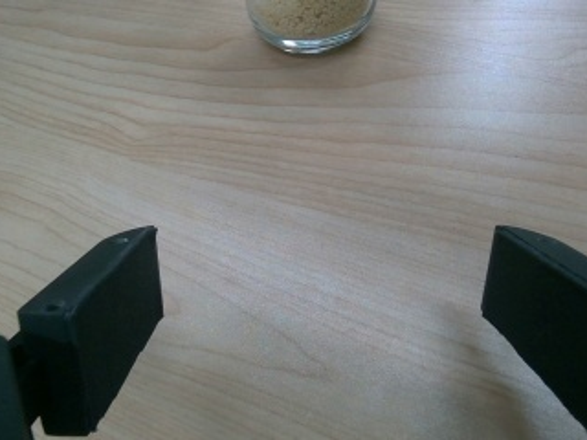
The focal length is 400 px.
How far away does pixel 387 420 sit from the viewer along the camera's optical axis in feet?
0.332

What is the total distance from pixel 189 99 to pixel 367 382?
137 millimetres

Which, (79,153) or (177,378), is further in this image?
(79,153)

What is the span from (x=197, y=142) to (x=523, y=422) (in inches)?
5.56

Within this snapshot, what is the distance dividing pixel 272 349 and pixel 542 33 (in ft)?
0.576

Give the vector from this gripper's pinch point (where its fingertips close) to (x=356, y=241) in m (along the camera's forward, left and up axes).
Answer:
(0.017, -0.013, 0.000)

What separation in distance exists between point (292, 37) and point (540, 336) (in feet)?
0.487

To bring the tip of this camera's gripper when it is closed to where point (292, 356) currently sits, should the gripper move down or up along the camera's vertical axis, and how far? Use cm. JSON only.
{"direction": "down", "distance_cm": 3.2}

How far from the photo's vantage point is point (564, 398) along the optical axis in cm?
7.1

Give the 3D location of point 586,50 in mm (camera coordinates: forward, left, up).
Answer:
(165, -121, 70)

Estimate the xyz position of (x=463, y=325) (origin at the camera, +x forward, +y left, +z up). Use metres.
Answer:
(0.112, -0.047, -0.030)

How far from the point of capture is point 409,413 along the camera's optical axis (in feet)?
0.333

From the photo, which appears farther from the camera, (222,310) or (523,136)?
(523,136)

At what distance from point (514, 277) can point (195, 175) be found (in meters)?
0.113

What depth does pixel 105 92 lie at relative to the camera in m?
0.187

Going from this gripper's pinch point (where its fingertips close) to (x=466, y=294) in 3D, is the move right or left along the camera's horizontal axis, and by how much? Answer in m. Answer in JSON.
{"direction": "right", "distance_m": 0.043}

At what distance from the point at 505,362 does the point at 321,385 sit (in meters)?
0.049

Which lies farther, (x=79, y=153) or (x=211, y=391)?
(x=79, y=153)

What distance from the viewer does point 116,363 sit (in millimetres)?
73

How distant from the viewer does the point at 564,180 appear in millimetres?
133

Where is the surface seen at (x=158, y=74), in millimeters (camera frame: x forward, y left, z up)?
(190, 65, 70)

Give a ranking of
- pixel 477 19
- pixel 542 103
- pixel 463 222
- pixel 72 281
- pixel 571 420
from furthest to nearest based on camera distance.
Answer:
pixel 477 19
pixel 542 103
pixel 463 222
pixel 571 420
pixel 72 281

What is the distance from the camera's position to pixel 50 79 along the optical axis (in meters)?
0.199

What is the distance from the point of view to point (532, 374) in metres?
0.103

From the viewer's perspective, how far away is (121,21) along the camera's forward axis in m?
0.221

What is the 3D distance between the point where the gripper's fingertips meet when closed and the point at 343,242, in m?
0.020

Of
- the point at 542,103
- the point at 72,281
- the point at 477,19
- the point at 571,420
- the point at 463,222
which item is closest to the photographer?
the point at 72,281
